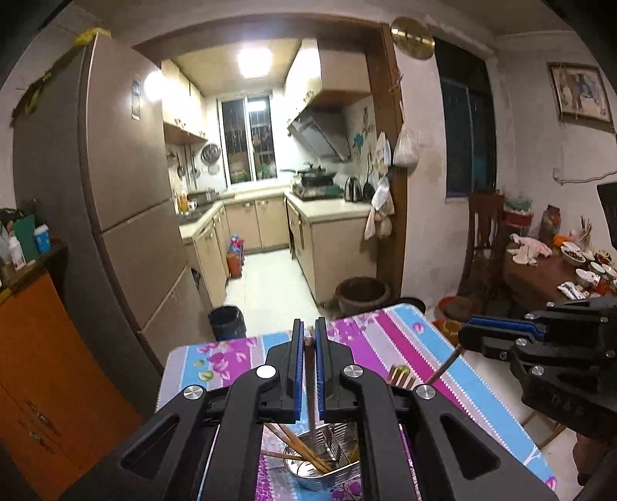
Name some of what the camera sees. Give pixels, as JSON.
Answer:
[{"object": "metal utensil holder", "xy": [328, 468]}, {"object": "brown chopstick", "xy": [309, 366]}]

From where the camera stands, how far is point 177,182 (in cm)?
243.2

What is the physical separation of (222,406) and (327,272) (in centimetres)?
173.3

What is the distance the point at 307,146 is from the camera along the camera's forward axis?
2951 mm

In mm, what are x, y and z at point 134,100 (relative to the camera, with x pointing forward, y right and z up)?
(558, -659, 618)

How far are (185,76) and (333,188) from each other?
2009 millimetres

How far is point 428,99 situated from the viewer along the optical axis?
111.1cm

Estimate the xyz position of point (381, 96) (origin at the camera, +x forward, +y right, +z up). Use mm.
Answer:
(1206, 480, 1076)

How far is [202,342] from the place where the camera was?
1.166 metres

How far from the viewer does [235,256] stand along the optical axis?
256.8 centimetres

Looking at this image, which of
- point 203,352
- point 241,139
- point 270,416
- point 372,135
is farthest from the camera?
point 241,139

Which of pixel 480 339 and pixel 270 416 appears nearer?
pixel 270 416

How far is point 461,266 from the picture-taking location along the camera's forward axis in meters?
1.718

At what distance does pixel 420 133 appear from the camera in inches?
47.19

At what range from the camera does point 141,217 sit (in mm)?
709

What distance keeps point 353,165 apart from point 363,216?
2.054ft

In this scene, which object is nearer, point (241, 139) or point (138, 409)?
point (138, 409)

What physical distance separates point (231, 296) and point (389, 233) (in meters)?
1.585
